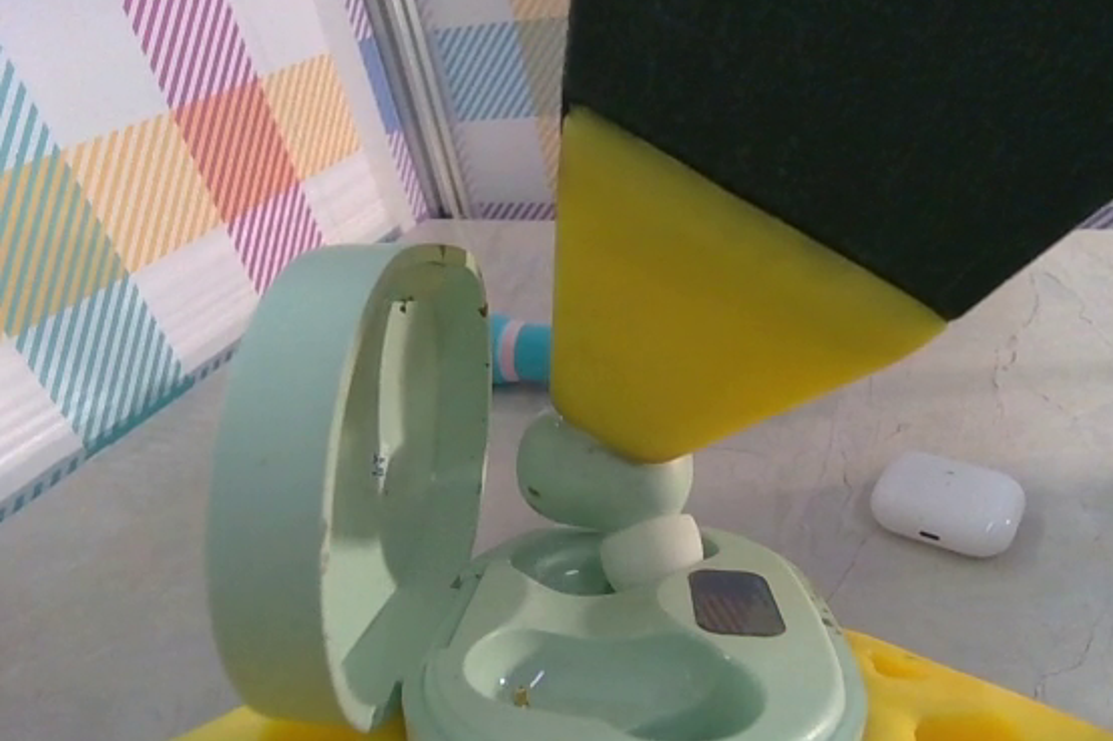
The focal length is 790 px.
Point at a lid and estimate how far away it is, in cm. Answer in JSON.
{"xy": [346, 348], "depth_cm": 5.1}
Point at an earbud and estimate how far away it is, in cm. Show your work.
Position in the image: (645, 553)
Endpoints: (604, 566), (699, 535)
Apparent size = √((699 − 604)² + (566 − 535)²) = 100 px
Actual size ≈ 1.1 cm
Depth = focal length × actual size / apparent size = 790 × 1.1 / 100 = 8.7 cm
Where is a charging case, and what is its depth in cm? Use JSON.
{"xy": [676, 719], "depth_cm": 6.1}
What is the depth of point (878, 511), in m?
0.345
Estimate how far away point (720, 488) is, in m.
0.388
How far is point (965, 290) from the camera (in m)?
0.060
